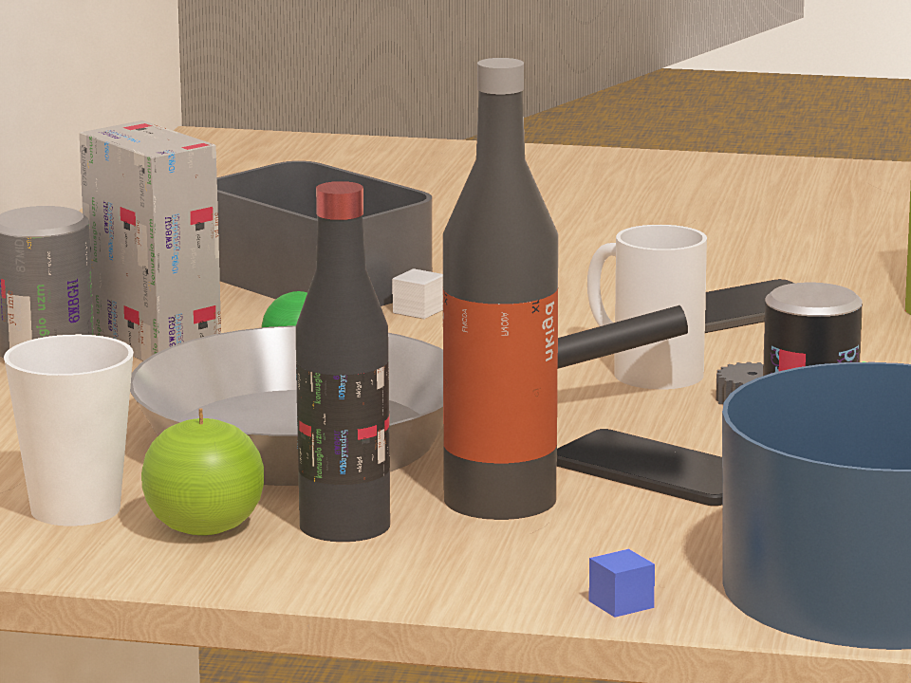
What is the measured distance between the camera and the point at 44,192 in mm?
2671

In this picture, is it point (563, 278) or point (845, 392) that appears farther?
point (563, 278)

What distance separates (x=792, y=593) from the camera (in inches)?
73.27

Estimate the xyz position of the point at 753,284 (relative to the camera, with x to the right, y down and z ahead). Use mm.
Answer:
(243, -47, 2522)

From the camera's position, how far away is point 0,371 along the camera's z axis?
2.344 m

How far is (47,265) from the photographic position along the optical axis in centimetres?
232.1

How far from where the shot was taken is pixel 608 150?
9.713 ft

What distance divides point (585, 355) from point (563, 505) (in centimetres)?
18.2

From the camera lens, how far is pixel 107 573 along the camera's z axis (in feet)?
6.450

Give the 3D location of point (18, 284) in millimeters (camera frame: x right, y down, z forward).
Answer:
(-329, -43, 2327)

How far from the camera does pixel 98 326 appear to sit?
240.6cm

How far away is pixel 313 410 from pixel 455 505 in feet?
0.436

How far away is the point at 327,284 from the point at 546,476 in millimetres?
208

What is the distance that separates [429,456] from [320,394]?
19.8 centimetres

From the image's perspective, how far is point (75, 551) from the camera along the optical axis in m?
2.001

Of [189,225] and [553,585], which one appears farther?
[189,225]

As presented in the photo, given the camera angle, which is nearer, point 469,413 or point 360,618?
point 360,618
